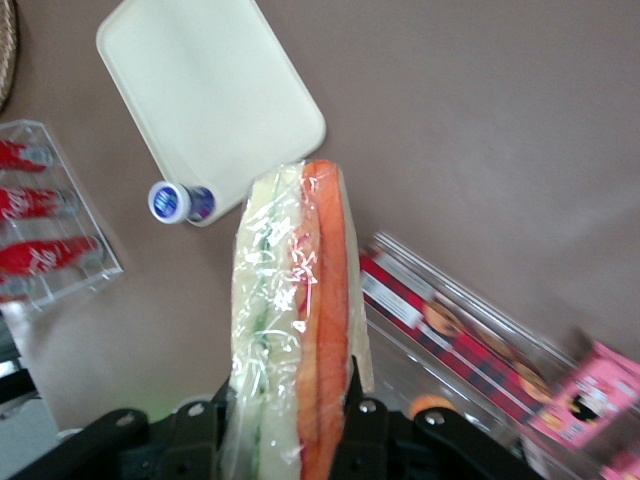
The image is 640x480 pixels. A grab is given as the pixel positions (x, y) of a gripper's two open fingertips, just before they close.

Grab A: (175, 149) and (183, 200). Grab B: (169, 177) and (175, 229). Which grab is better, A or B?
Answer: B

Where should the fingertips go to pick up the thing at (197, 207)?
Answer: [[180, 176], [180, 228]]

